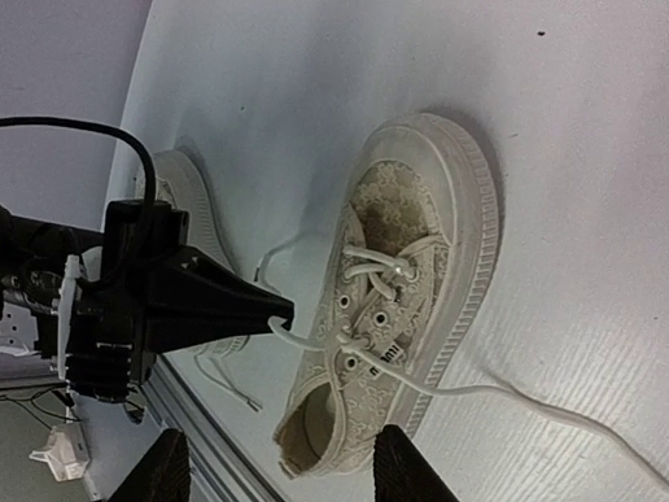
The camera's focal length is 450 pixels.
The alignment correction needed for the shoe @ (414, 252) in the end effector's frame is 70 millimeters right and 34 millimeters down.
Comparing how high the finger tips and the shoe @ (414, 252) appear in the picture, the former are lower.
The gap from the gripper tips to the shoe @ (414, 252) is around 163 millimeters.
